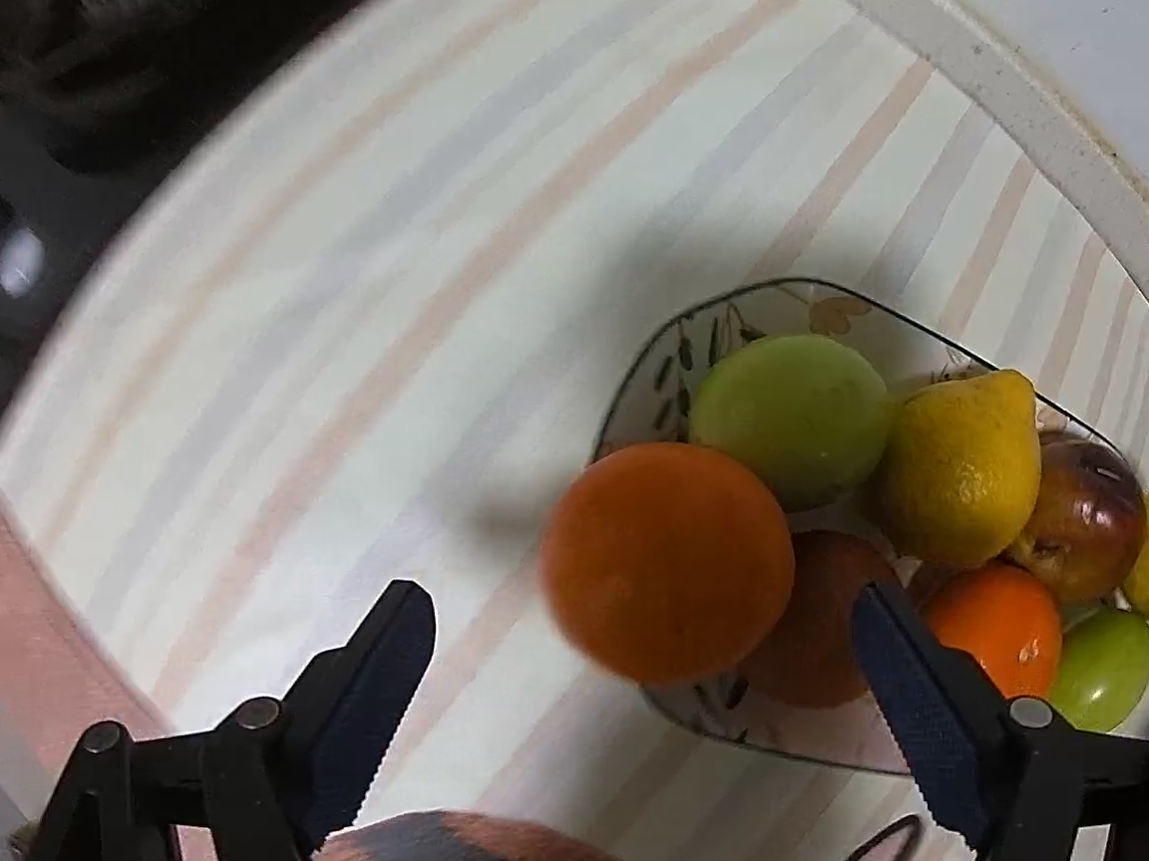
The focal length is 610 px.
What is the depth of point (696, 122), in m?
0.237
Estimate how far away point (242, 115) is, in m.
0.202
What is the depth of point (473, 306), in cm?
20.9
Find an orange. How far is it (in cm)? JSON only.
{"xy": [665, 552], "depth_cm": 12.8}
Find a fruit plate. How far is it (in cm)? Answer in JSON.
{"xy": [654, 400], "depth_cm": 19.2}
